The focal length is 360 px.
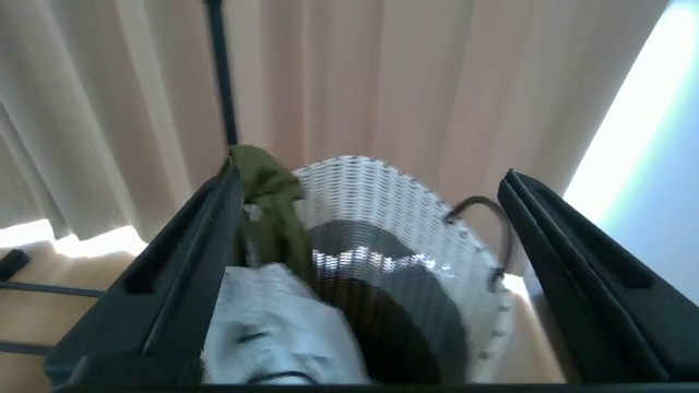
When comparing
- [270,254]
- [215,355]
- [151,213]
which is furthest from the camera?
[151,213]

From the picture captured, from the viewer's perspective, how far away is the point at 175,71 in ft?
2.386

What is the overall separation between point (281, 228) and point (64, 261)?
0.789m

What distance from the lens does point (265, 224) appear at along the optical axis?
43.5cm

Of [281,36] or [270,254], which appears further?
[281,36]

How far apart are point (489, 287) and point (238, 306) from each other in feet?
0.987

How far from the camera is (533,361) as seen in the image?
2.647 feet

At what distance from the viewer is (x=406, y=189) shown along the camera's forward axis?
1.880ft

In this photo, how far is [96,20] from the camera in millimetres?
650

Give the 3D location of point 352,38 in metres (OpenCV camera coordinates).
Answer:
(0.006, -0.328, 0.721)

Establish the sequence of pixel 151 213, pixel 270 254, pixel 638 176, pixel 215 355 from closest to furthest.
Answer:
pixel 215 355 → pixel 270 254 → pixel 638 176 → pixel 151 213

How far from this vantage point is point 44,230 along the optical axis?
0.942 meters

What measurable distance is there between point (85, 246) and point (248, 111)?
0.594 metres

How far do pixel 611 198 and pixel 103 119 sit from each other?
3.520 ft

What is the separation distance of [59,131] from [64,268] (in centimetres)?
34.7

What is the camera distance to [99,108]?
2.458 feet

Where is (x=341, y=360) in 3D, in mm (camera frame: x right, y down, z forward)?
(-8, 153, 334)

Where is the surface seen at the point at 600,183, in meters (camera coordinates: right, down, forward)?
(0.510, -0.031, 0.715)

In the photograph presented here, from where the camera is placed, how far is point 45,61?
704 mm

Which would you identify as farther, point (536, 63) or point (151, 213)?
point (151, 213)

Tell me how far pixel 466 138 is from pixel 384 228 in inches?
15.15

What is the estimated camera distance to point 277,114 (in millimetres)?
805

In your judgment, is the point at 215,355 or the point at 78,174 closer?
the point at 215,355
